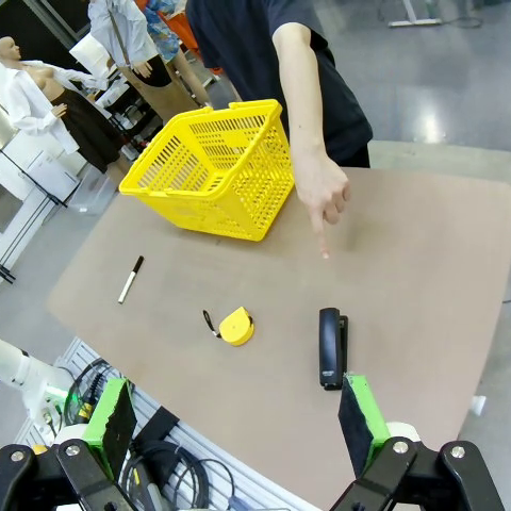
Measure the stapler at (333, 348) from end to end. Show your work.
Real size ≈ 12.0 cm
Edges: (333, 308), (333, 390)
Size in the image = 390 − 308 = 82 px
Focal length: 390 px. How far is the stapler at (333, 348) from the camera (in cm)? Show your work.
Distance from the camera = focal length × real size / size in the image = 390 × 12.0 / 82 = 57.1 cm
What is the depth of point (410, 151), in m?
1.933
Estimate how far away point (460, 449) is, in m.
0.084
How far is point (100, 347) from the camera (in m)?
0.879
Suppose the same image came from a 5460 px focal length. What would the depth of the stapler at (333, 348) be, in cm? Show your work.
Distance from the camera = focal length × real size / size in the image = 5460 × 12.0 / 82 = 799.0 cm
